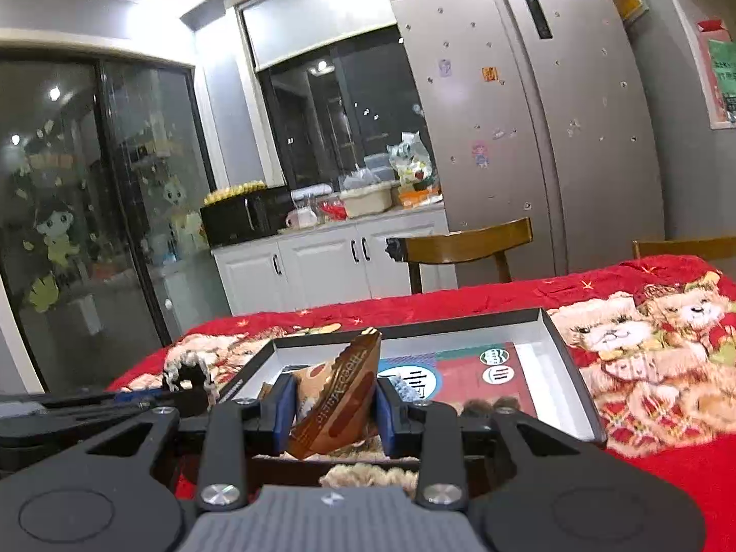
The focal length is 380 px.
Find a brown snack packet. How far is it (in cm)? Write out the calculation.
Position in the image: (333, 423)
Edges: (298, 389), (371, 397)
Span in pixels = √((371 − 298)² + (397 − 389)²) = 73 px
True span ≈ 2.6 cm
Distance = focal length × true span ÷ span in pixels = 380 × 2.6 ÷ 73 = 13.5 cm
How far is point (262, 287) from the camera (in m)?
2.14
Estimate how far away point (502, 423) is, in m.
0.08
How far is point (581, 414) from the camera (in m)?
0.22
